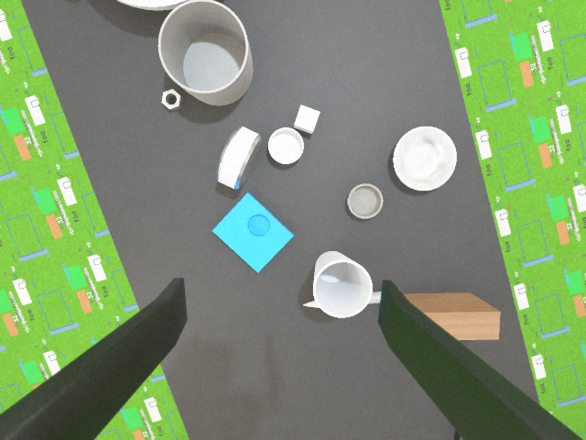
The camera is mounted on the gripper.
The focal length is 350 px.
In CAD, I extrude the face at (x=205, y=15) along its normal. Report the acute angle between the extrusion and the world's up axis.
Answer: About 89 deg
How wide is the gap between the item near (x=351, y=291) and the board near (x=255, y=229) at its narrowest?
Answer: About 5.3 centimetres
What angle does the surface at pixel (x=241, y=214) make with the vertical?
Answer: About 90 deg
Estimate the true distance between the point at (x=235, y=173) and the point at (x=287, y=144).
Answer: About 11.1 centimetres
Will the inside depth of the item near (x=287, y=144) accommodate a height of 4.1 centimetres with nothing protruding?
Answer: Nope
